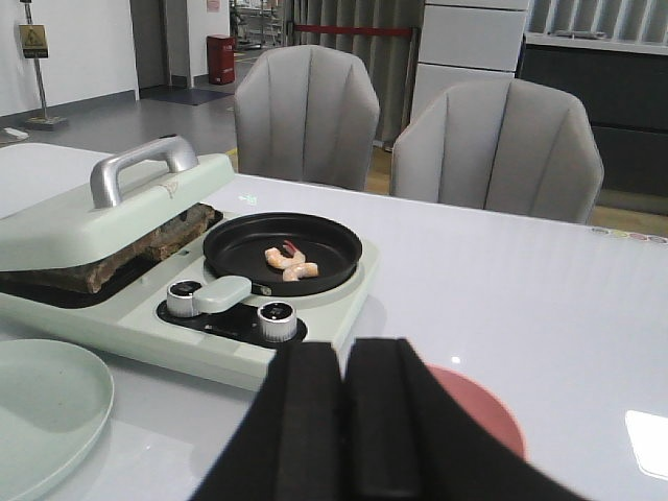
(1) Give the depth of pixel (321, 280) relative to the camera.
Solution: 0.473 meters from the camera.
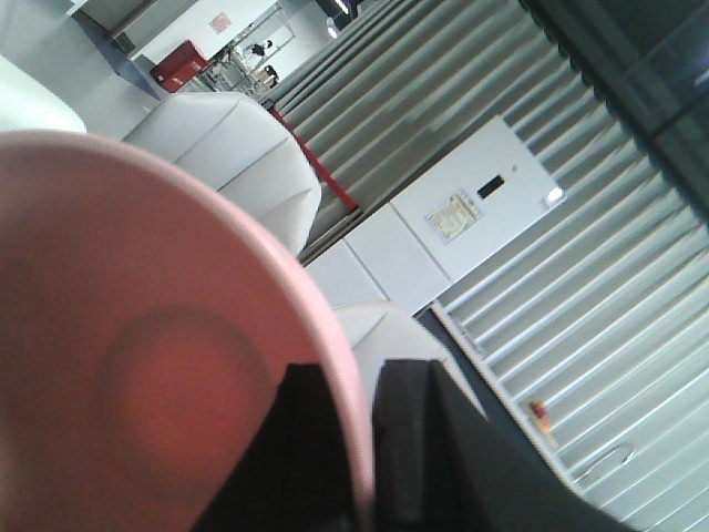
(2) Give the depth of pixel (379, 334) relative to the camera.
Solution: 1.016 meters from the camera.
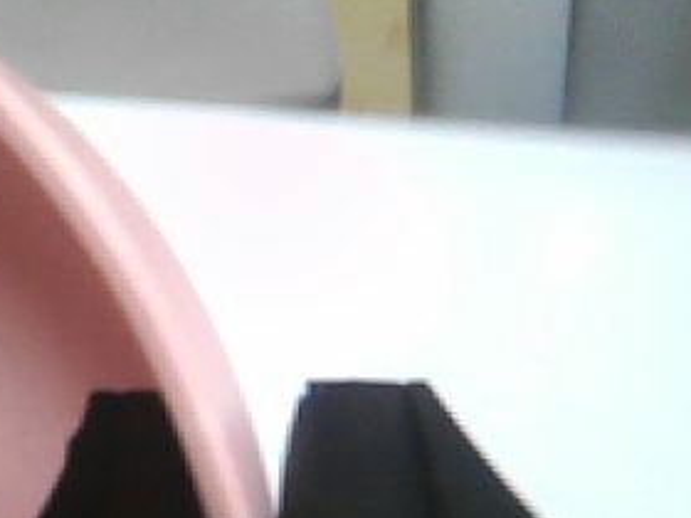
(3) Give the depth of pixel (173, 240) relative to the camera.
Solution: 0.485 meters from the camera.
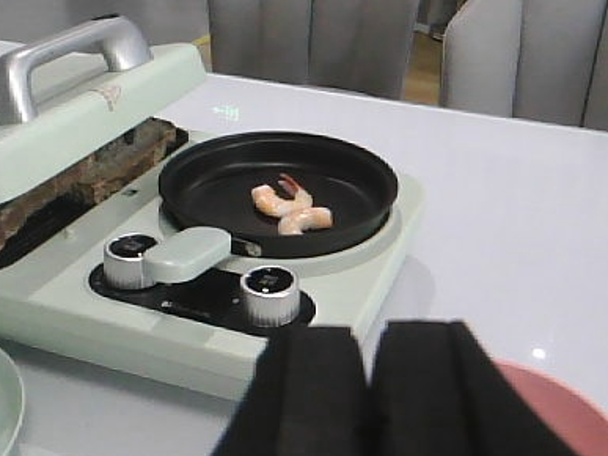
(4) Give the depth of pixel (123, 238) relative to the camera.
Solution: 0.455 meters from the camera.
